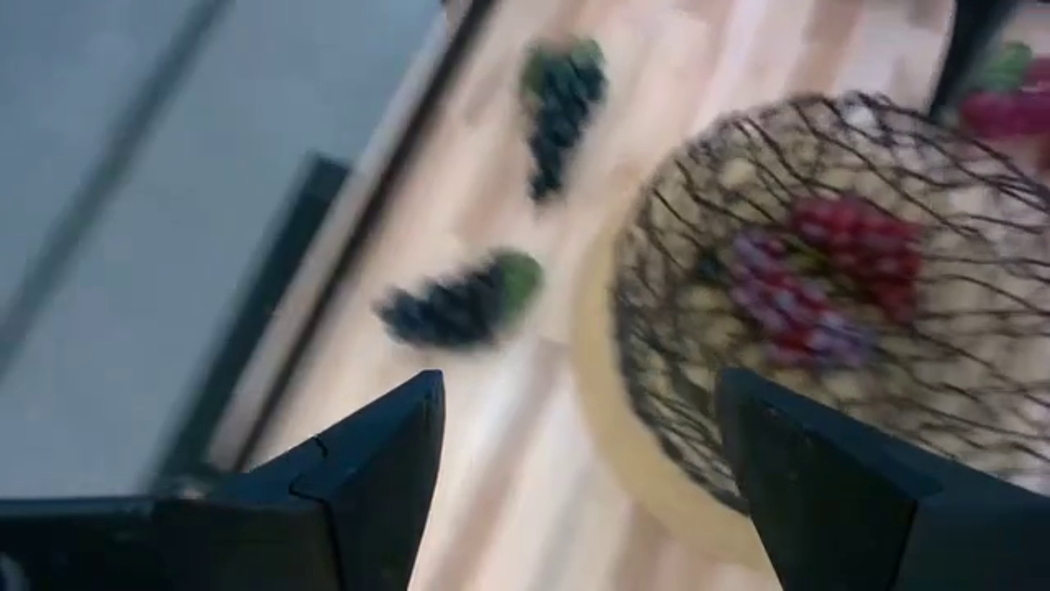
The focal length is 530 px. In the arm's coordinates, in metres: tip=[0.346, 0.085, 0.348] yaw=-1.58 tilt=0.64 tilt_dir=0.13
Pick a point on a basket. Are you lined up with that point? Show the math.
Basket: pixel (949, 388)
Where the gripper would land if it went straight down: (586, 442)
Gap right in the picture ≈ 0.282 m
Gap up in the picture ≈ 0.039 m
Picture right, in the arm's axes = (cos(yaw), sin(yaw)) = (cos(-1.58), sin(-1.58)) = (-0.009, -1.000)
Picture up, in the arm's axes = (-sin(yaw), cos(yaw)) = (1.000, -0.009)
Move = gap right * picture right + gap up * picture up = 0.282 * (-0.009, -1.000) + 0.039 * (1.000, -0.009) = (0.036, -0.282) m
Target = tip + move = (0.346, 0.085) + (0.036, -0.282) = (0.382, -0.197) m
Distance to move = sqrt(0.036^2 + (-0.282)^2) = 0.284 m
Lined up (within 0.02 m)? 0.284 >= 0.02, so no
